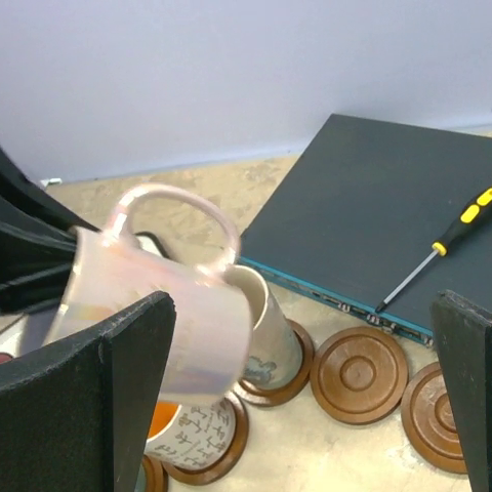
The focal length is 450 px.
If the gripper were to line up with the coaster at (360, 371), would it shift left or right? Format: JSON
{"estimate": "right"}
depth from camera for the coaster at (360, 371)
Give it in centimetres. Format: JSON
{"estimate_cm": 49.4}
